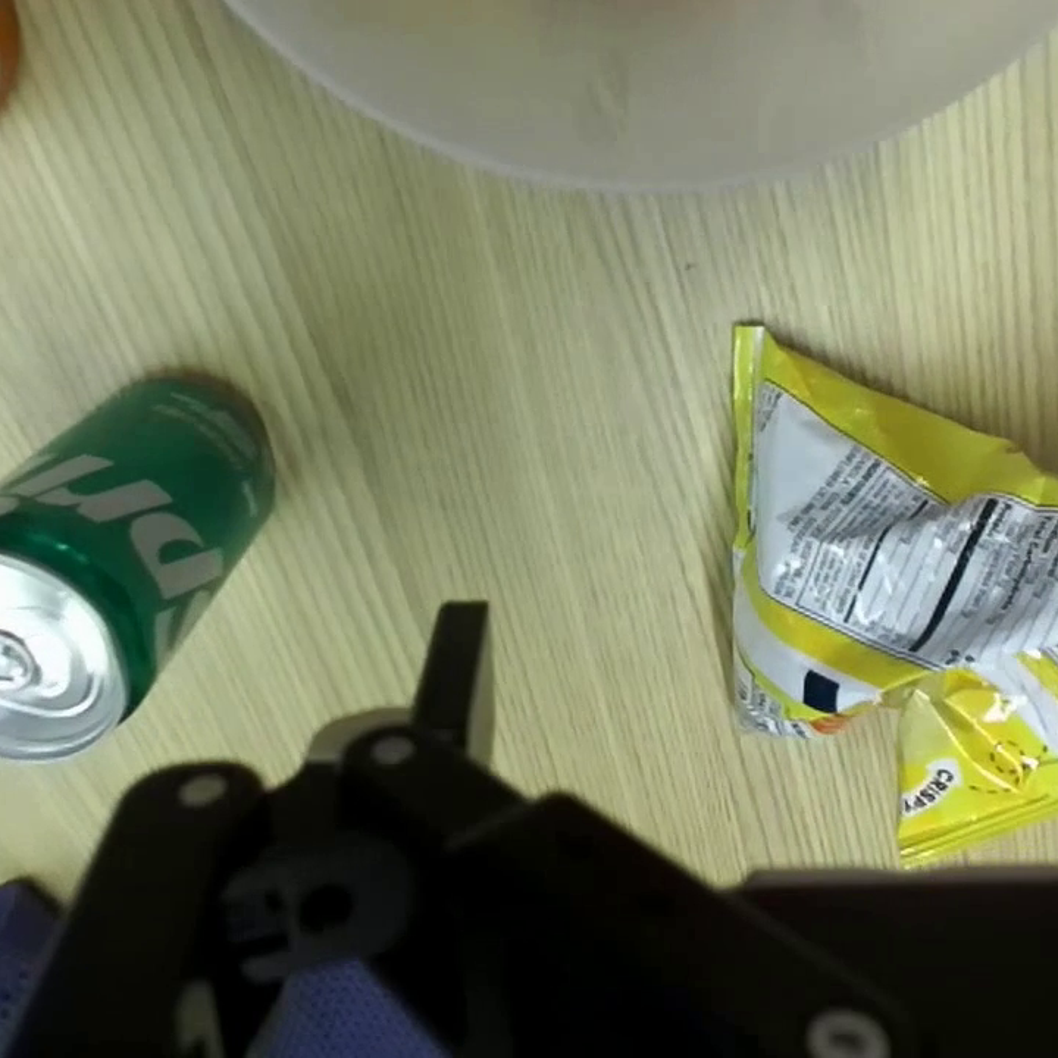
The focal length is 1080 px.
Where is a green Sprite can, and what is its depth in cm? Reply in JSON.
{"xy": [84, 542], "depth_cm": 22.6}
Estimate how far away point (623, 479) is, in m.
0.310
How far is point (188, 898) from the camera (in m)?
0.093
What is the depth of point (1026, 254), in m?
0.276
